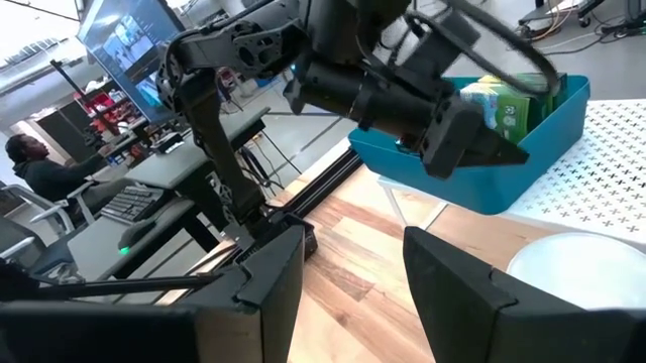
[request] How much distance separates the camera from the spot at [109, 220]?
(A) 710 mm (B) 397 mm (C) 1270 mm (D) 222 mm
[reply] C
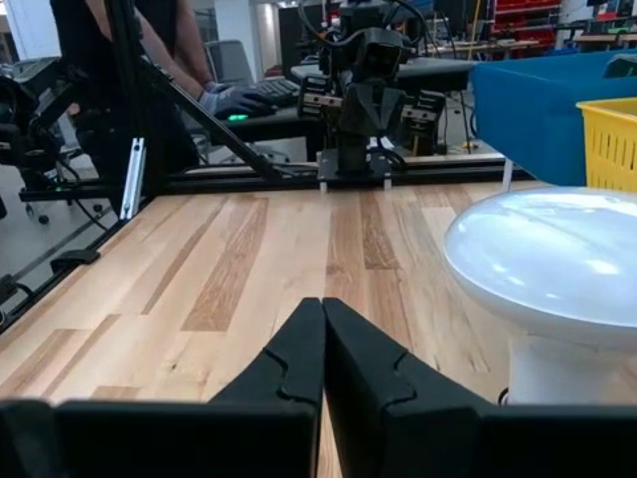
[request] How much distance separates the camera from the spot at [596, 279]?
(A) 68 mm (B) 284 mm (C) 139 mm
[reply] C
